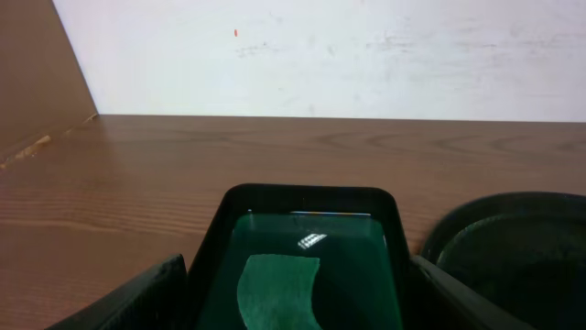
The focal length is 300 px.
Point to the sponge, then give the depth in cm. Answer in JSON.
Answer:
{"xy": [279, 289], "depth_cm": 24.2}

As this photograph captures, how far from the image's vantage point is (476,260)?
0.946ft

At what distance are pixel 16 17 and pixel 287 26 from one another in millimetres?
454

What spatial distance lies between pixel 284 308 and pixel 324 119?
435 mm

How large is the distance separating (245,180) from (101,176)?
0.23 m

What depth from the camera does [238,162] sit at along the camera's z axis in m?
0.47

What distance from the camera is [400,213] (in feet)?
1.18

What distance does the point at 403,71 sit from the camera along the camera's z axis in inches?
21.19

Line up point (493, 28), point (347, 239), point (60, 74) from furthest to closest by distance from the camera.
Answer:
point (60, 74)
point (493, 28)
point (347, 239)

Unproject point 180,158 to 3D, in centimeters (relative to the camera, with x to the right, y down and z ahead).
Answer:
(-19.0, -1.2, 49.3)

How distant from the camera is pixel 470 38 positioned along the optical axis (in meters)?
0.50

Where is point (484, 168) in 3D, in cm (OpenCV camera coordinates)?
(27.9, 0.4, 43.5)

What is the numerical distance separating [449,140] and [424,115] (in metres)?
0.09

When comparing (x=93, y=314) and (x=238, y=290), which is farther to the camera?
(x=238, y=290)

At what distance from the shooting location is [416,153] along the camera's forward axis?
1.569 ft

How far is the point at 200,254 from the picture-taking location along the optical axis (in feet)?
0.89

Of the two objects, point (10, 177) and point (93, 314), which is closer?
point (93, 314)

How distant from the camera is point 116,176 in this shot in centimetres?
45.4
